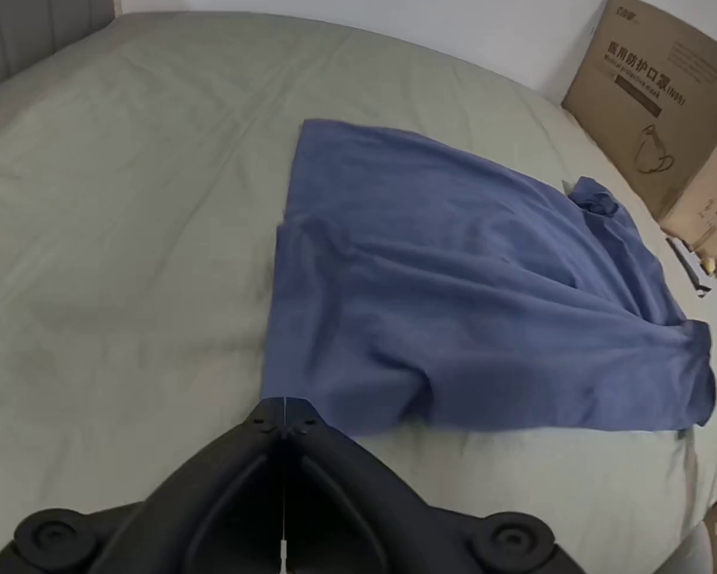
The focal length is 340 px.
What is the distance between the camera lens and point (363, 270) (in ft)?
0.79

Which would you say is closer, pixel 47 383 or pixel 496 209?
pixel 47 383

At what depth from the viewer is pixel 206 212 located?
0.787 feet

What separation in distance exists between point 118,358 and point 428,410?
190 mm

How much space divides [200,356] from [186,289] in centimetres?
4.9

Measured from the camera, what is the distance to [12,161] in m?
0.20

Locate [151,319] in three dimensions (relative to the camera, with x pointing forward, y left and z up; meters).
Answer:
(0.180, 0.126, -0.022)

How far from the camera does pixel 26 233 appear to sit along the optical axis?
17.4 cm

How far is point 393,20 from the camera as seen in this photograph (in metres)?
0.76

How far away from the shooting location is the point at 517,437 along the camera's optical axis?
0.702 feet

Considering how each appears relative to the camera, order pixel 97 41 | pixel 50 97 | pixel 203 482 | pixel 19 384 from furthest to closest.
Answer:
1. pixel 97 41
2. pixel 50 97
3. pixel 19 384
4. pixel 203 482

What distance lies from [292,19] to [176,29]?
33.6 centimetres

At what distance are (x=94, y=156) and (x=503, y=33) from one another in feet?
3.65

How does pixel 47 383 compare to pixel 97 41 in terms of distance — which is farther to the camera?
pixel 97 41

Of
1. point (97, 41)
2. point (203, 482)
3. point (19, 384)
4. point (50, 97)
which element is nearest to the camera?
point (203, 482)

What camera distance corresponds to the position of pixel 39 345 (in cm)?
14.0

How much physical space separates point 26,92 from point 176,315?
51.9cm

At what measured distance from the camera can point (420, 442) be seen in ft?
0.63

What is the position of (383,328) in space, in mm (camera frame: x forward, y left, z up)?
(218, -16, -27)

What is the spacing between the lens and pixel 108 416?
0.14m

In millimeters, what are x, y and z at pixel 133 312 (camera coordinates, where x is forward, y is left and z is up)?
(178, 139, -19)

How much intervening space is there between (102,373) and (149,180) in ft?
0.58
